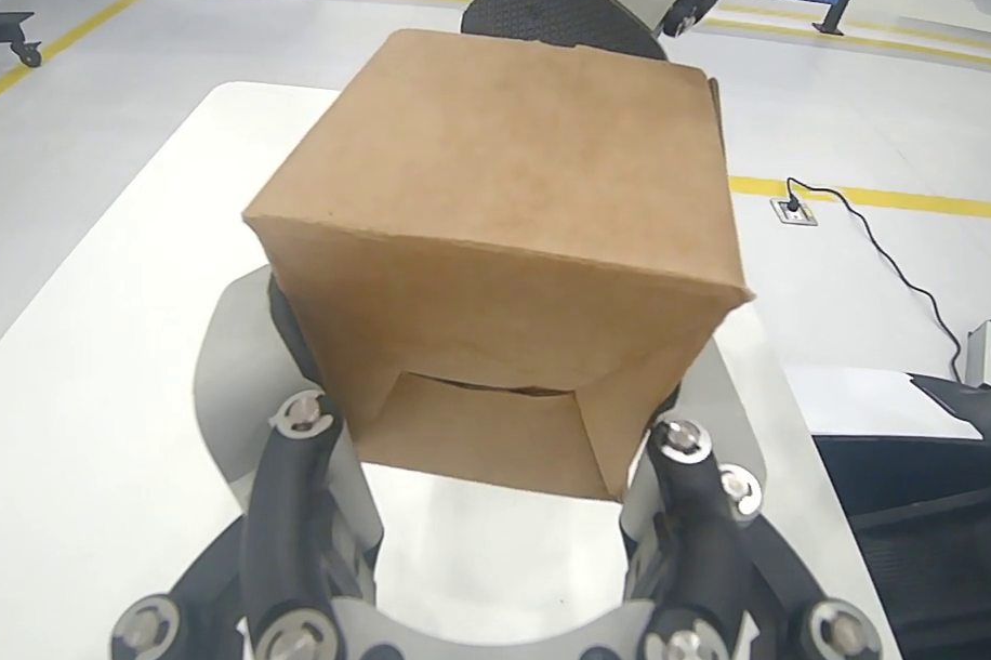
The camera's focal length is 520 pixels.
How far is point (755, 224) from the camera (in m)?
1.577
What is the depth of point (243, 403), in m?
0.092
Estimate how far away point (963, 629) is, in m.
0.544
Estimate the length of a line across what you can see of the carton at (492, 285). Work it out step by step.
Physical size ≈ 10.5 cm
Edge pixels: (462, 477), (532, 43)
Size in pixels = sqrt((532 - 462)^2 + (477 - 43)^2) = 440 px
